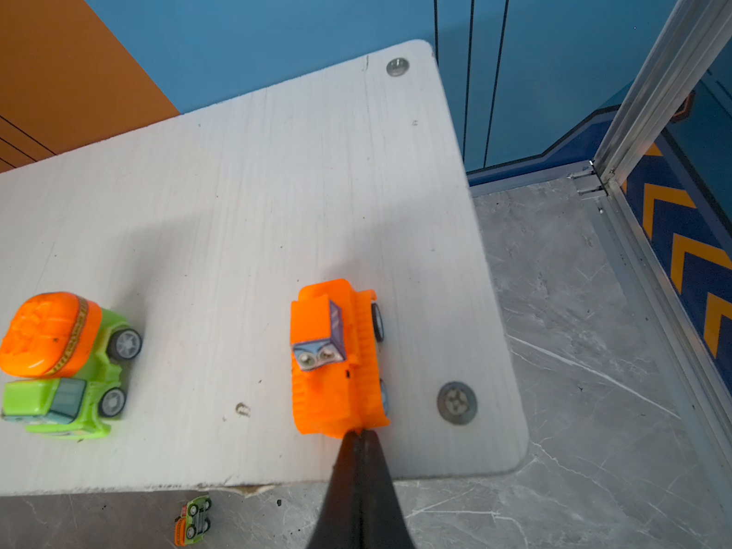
Query: Along the viewing direction, how far away is the orange dozer car? Roughly is fine. Use a full sentence.
Result: The orange dozer car is at a depth of 88 millimetres.
Query: What's the corner screw cap's width? Roughly is fine. Use a full sentence.
Result: A gripper closing on the corner screw cap needs an opening of about 12 millimetres.
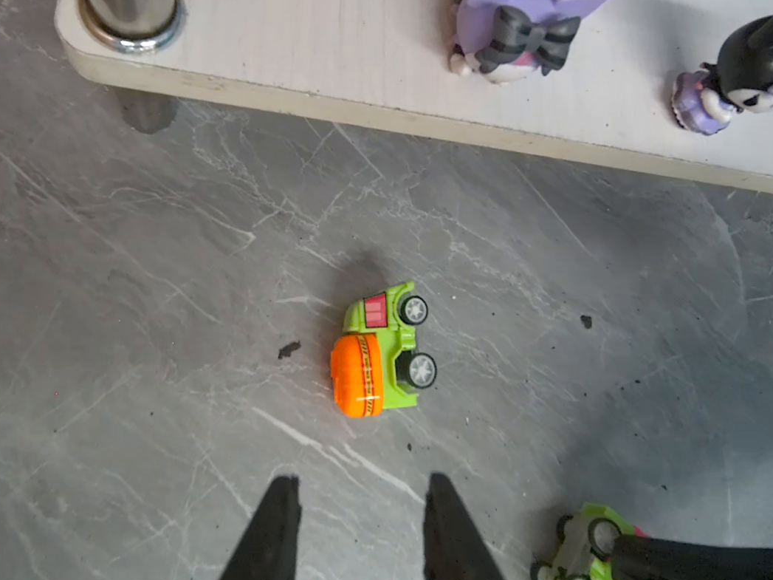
Query: Along the viewing direction, how far away is the green-and-orange car? Roughly is fine. Tell me briefly.
Result: The green-and-orange car is at a depth of 197 millimetres.
Query: What's the green-and-orange car's width? Roughly is fine. Use a full sentence.
Result: A gripper closing on the green-and-orange car needs an opening of about 35 millimetres.
